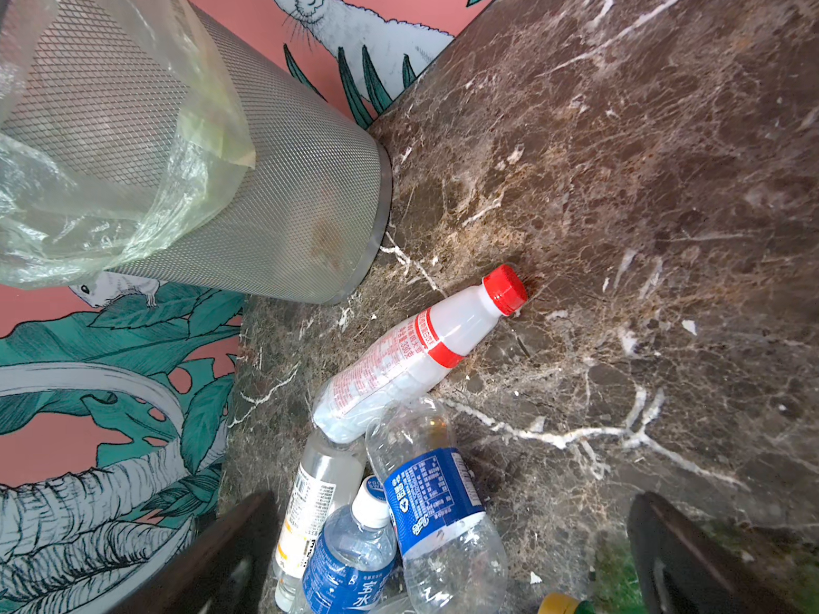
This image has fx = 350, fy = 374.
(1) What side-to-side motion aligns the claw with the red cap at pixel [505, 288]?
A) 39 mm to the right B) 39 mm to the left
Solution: A) 39 mm to the right
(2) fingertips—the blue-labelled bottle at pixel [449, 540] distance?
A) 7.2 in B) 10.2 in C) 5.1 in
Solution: C) 5.1 in
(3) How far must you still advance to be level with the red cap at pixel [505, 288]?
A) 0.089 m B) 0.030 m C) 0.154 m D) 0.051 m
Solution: C) 0.154 m
